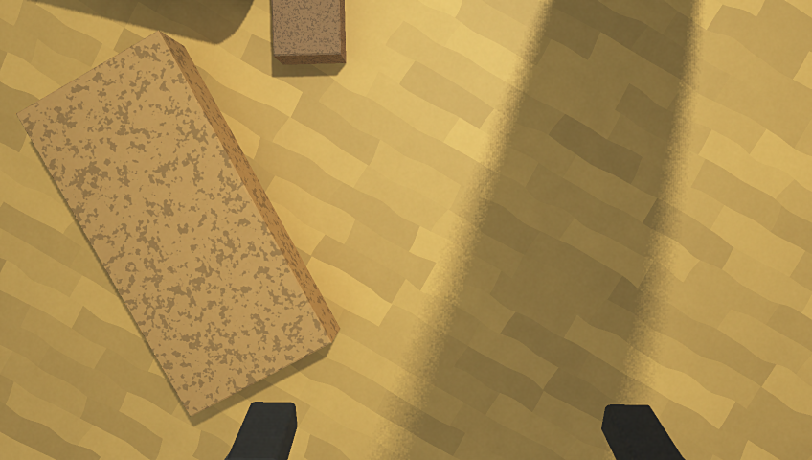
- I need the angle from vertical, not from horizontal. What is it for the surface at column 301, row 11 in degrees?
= 90
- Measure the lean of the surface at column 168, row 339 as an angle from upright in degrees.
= 90
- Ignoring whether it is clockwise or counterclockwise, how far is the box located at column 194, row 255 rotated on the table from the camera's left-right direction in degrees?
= 62
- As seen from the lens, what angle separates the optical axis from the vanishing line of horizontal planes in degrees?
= 85
